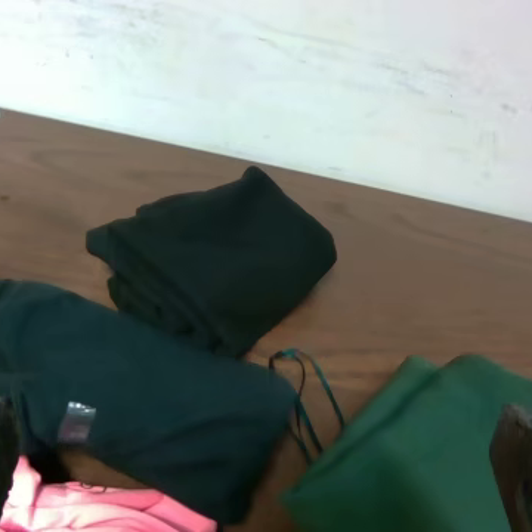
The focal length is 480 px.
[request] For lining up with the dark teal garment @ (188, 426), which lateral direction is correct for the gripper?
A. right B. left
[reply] B. left
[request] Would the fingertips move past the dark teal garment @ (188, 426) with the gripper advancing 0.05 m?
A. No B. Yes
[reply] A. No
